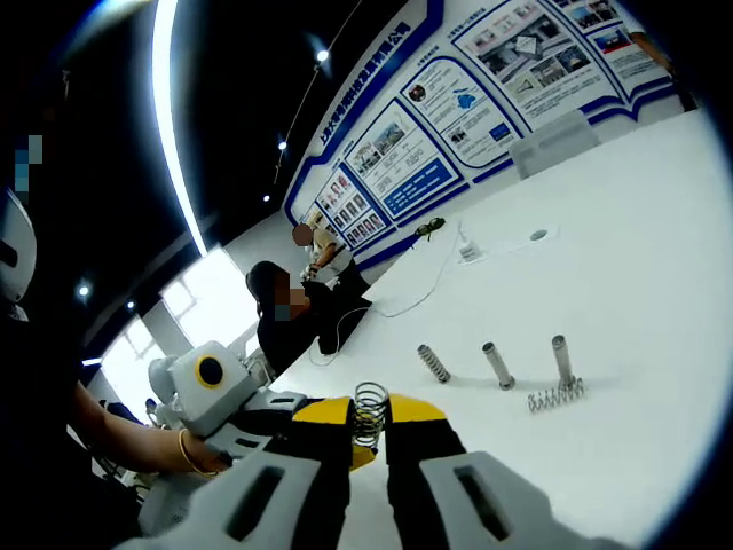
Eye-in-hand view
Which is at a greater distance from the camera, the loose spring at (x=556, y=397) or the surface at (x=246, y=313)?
The surface at (x=246, y=313).
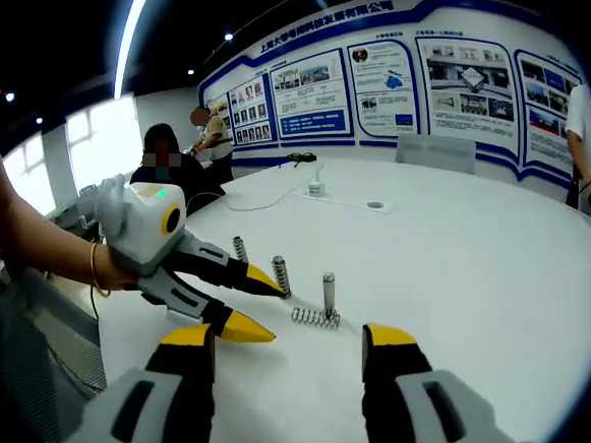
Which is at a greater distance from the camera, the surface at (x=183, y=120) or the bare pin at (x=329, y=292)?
The surface at (x=183, y=120).
